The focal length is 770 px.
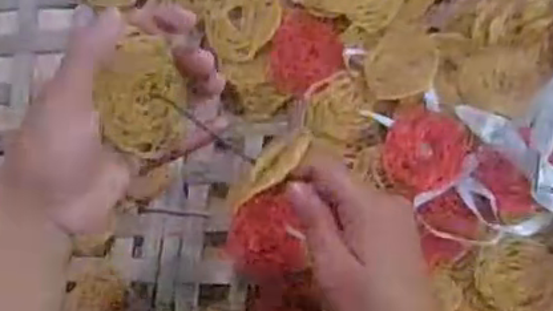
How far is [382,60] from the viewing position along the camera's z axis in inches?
25.24

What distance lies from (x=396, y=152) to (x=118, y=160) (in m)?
0.26

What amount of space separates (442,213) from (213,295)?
0.640 ft

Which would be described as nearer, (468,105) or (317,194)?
(317,194)

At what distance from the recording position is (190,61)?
0.44m

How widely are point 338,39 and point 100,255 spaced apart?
0.874ft

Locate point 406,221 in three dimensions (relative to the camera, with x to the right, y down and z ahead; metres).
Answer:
(0.072, 0.038, 0.439)

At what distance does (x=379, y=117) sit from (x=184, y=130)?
0.22m

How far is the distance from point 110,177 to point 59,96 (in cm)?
6.1

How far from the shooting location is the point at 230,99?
2.184 feet

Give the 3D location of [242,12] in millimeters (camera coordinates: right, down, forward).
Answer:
(-30, -119, 663)

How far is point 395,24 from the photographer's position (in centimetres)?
65.1

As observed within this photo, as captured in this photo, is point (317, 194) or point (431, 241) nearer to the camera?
point (317, 194)

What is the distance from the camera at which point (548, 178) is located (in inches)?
22.47

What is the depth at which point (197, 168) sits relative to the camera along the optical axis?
661 millimetres

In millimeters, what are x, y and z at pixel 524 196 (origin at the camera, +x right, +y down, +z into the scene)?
(185, 32, 594)

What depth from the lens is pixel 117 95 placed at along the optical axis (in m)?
0.43

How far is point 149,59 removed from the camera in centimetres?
43.7

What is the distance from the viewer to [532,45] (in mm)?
627

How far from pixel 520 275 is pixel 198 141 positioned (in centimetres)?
29.1
